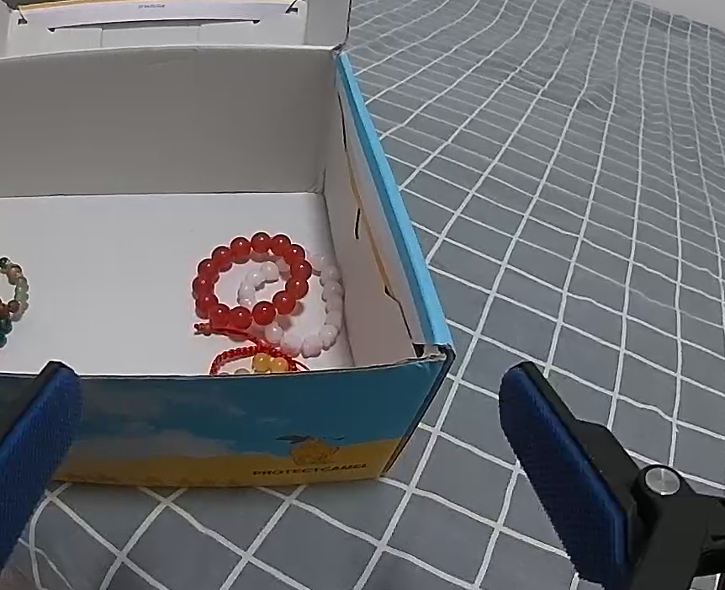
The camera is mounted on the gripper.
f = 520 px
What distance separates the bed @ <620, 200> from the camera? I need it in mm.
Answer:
470 mm
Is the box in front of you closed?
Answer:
No, the box is open.
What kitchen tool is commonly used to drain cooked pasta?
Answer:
A colander.
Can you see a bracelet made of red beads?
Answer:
Yes, there is a red beaded bracelet in view.
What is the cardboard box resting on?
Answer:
A grey cloth with white grid lines.
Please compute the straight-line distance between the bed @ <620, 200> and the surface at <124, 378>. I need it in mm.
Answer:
478 mm
